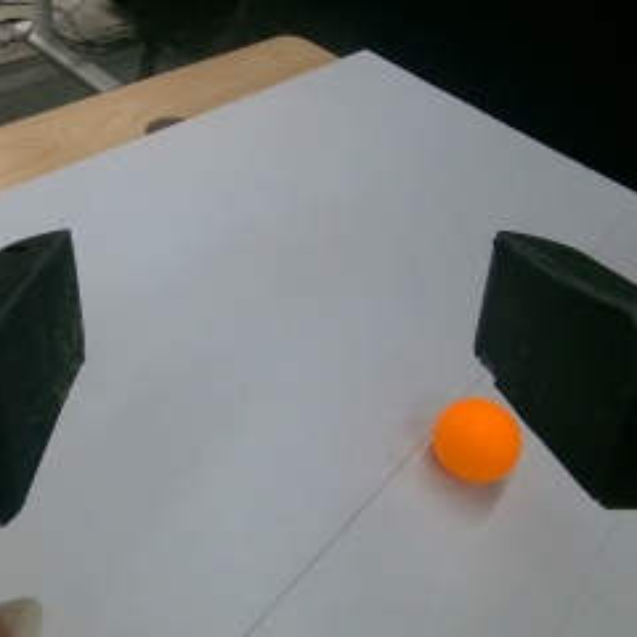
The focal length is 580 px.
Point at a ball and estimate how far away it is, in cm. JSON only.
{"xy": [479, 439], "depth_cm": 26.4}
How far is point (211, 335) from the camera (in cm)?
32.6
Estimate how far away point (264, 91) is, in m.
0.526
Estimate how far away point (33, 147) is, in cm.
46.2
